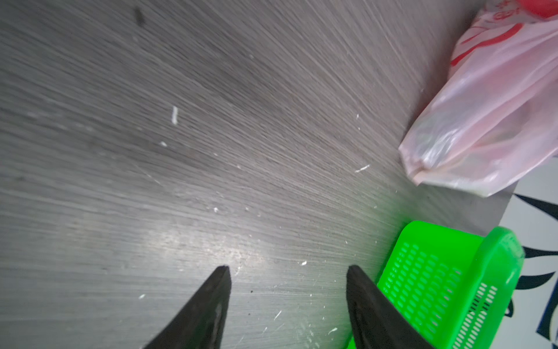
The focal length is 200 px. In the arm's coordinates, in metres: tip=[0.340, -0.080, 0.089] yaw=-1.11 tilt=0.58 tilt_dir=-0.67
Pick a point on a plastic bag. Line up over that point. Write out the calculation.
Plastic bag: pixel (483, 133)
Spot straight below the gripper: (237, 216)
Gap right in the picture ≈ 0.273 m
Gap up in the picture ≈ 0.055 m
Picture right, in the arm's axes = (cos(yaw), sin(yaw)) = (cos(-1.11), sin(-1.11)) = (0.445, -0.896)
Picture up, in the arm's axes = (-sin(yaw), cos(yaw)) = (0.896, 0.445)
Move = gap right × picture right + gap up × picture up = 0.273 × (0.445, -0.896) + 0.055 × (0.896, 0.445) = (0.171, -0.220) m
New position = tip + move = (0.340, -0.080) + (0.171, -0.220) = (0.511, -0.300) m
Distance to move = √(0.171² + (-0.220)²) = 0.279 m
Lined up already (within 0.02 m)? 0.279 ≥ 0.02, so no
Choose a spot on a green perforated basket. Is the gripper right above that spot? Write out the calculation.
Green perforated basket: pixel (448, 281)
Spot straight below the gripper: (237, 216)
Gap right in the picture ≈ 0.208 m
Gap up in the picture ≈ -0.093 m
Picture right, in the arm's axes = (cos(yaw), sin(yaw)) = (cos(-1.11), sin(-1.11)) = (0.445, -0.896)
Picture up, in the arm's axes = (-sin(yaw), cos(yaw)) = (0.896, 0.445)
Move = gap right × picture right + gap up × picture up = 0.208 × (0.445, -0.896) + (-0.093) × (0.896, 0.445) = (0.009, -0.228) m
New position = tip + move = (0.340, -0.080) + (0.009, -0.228) = (0.349, -0.308) m
Distance to move = √(0.009² + (-0.228)²) = 0.228 m
Lined up (within 0.02 m)? 0.228 ≥ 0.02, so no
